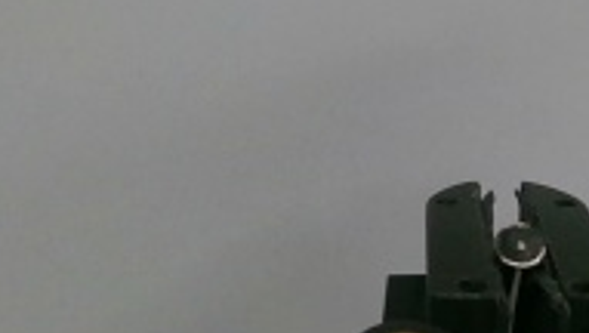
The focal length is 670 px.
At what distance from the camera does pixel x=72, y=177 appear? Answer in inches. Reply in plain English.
About 7.1 inches from the camera.
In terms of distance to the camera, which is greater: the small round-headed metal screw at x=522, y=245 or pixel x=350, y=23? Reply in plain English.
Pixel x=350, y=23 is the more distant one.
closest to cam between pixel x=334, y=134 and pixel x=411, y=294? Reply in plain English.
The nearer one is pixel x=411, y=294.
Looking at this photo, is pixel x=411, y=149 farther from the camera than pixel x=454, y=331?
yes
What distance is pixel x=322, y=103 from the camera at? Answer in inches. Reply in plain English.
About 7.1 inches from the camera.
